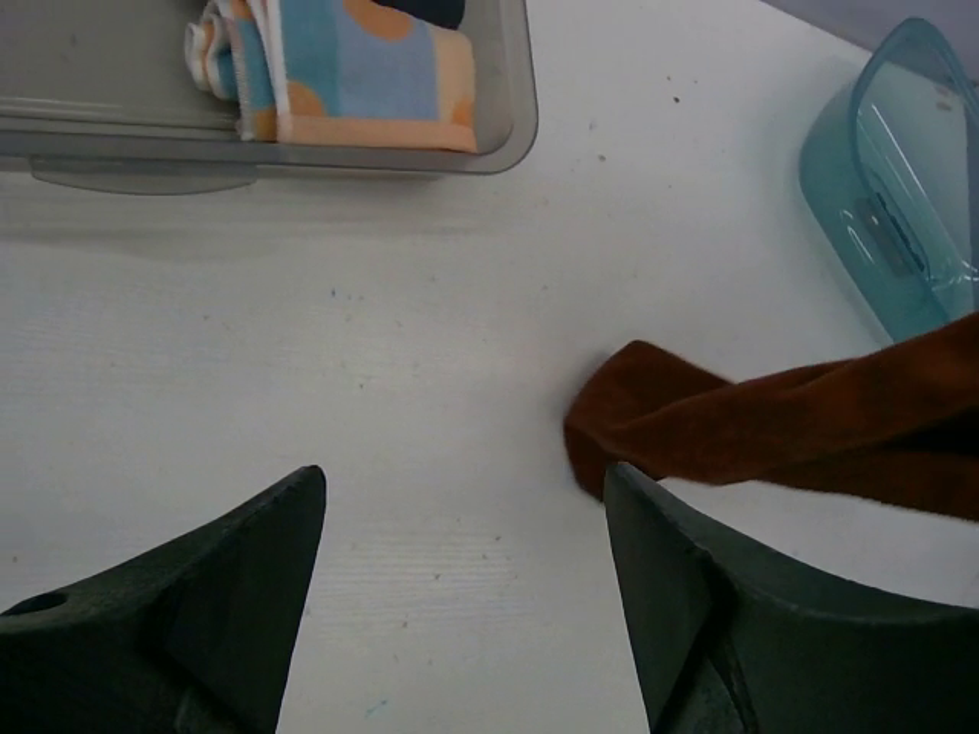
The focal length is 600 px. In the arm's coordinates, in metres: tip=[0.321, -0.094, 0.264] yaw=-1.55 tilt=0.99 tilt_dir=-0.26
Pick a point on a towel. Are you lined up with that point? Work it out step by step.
Towel: pixel (331, 72)
Where the gripper would land if lowered straight down: (322, 441)
Error right in the image ≈ -0.013 m
Error up in the image ≈ 0.204 m
Image right, in the arm's axes = (cos(yaw), sin(yaw)) = (cos(-1.55), sin(-1.55)) = (0.021, -1.000)
Image up, in the arm's axes = (-sin(yaw), cos(yaw)) = (1.000, 0.021)
Move = error right × image right + error up × image up = -0.013 × (0.021, -1.000) + 0.204 × (1.000, 0.021) = (0.204, 0.017) m
New position = tip + move = (0.321, -0.094) + (0.204, 0.017) = (0.525, -0.077) m
Distance to move = √(0.204² + 0.017²) = 0.205 m
Lined up (within 0.02 m)? 0.205 ≥ 0.02, so no
